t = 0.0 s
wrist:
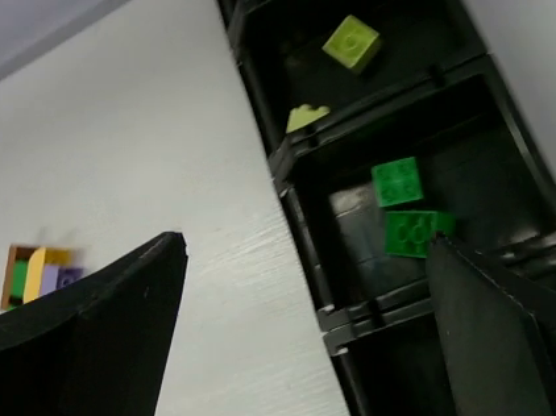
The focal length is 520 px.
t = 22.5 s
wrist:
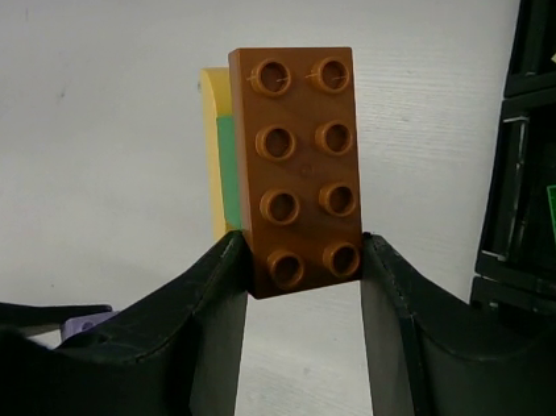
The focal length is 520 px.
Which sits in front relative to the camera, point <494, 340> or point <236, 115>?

point <494, 340>

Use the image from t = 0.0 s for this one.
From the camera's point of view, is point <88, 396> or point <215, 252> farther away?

point <215, 252>

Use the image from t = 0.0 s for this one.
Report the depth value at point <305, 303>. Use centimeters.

41.2

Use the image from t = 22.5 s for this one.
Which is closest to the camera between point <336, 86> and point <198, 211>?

point <336, 86>

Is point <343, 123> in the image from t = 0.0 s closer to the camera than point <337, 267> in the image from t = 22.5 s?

no

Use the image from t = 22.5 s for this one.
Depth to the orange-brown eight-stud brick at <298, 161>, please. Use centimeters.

13.0

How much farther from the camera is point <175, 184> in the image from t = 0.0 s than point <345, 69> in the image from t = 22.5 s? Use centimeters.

35.1

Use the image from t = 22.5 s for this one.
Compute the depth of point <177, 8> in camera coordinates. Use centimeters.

51.9

